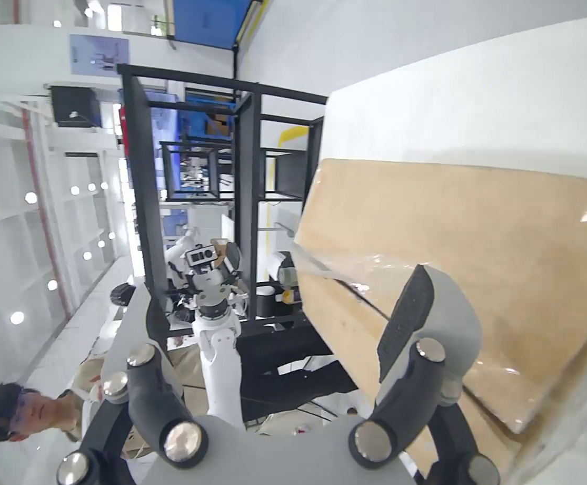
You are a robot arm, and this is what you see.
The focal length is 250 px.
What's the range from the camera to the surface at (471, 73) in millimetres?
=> 303 mm
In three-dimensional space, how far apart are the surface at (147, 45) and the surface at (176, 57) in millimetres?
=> 310 mm
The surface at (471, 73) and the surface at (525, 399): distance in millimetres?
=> 354 mm
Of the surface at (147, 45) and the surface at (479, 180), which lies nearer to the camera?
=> The surface at (479, 180)
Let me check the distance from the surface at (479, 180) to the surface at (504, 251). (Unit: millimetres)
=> 48 mm
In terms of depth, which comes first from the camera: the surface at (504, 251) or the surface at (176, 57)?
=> The surface at (504, 251)
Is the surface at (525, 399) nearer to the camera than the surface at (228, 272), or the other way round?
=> The surface at (525, 399)
